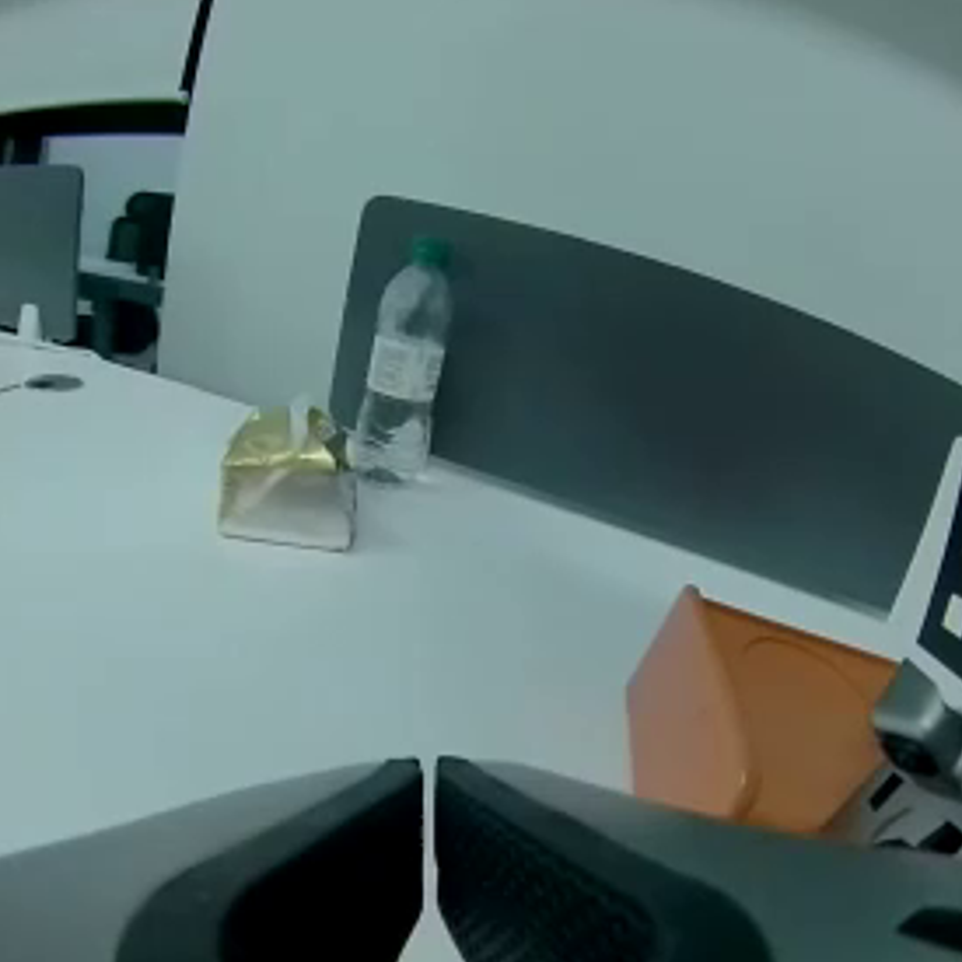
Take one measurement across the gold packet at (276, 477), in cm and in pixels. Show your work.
Physical size: about 8.8 cm
Edge pixels: (222, 477), (355, 477)
Size in pixels = 355 - 222 = 133 px
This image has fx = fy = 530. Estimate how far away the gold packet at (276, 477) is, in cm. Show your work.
Distance = focal length * physical size / size in pixels = 530 * 8.8 / 133 = 35.1 cm
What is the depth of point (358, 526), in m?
0.409
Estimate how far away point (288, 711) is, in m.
0.237
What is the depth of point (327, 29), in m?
0.643
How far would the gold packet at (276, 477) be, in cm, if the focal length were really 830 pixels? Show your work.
Distance = focal length * physical size / size in pixels = 830 * 8.8 / 133 = 54.9 cm
